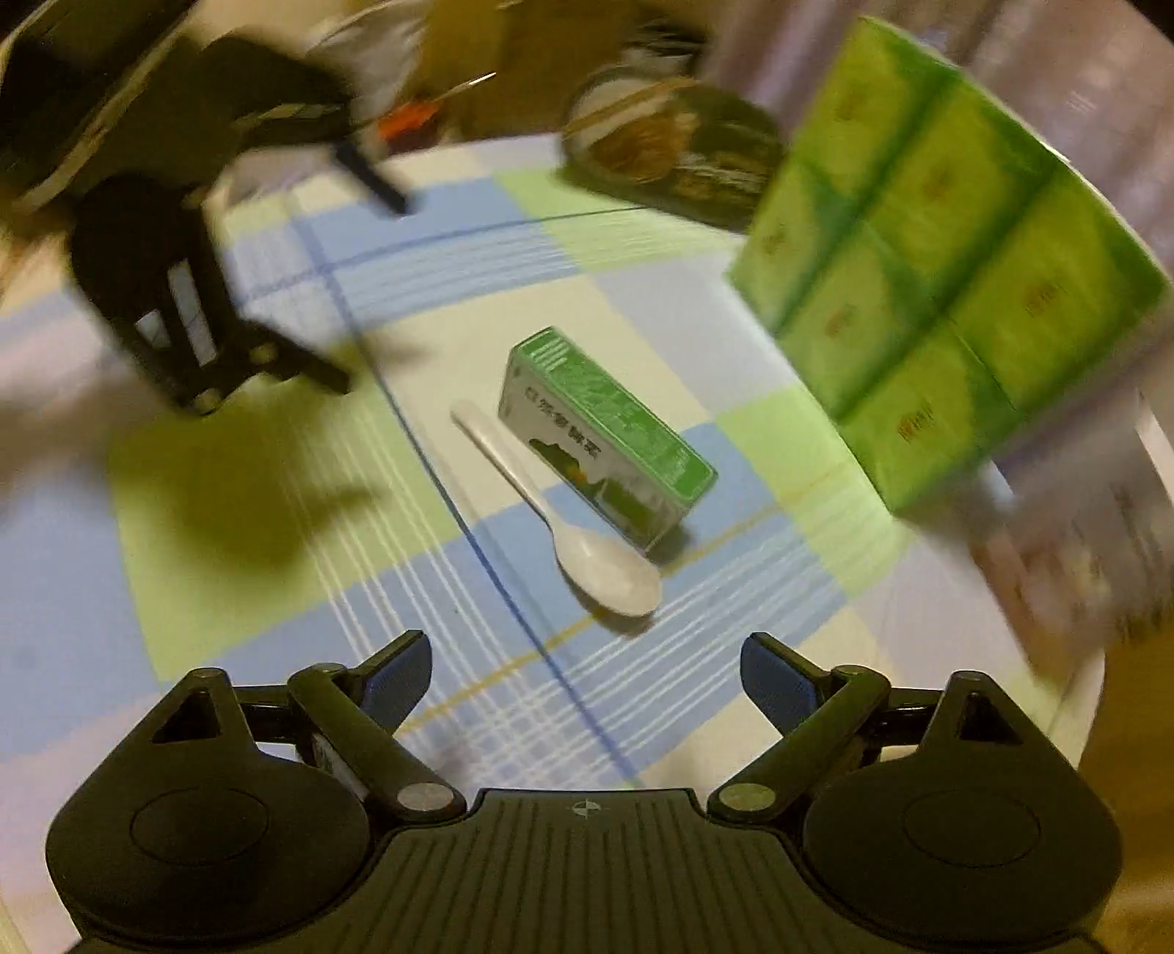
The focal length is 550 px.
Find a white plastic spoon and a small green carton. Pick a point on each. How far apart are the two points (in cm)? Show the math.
White plastic spoon: pixel (608, 572), depth: about 25.2 cm
Small green carton: pixel (602, 434), depth: about 24.1 cm
Difference across the image: about 6.2 cm
Depth difference = 25.2 - 24.1 = 1.1 cm
Distance = sqrt(difference across the image^2 + depth difference^2) = sqrt(6.2^2 + 1.1^2) = 6.3 cm
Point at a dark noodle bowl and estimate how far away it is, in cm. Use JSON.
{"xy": [676, 147], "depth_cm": 38.7}
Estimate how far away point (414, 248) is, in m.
0.338
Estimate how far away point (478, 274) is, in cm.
34.0
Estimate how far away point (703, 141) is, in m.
0.382
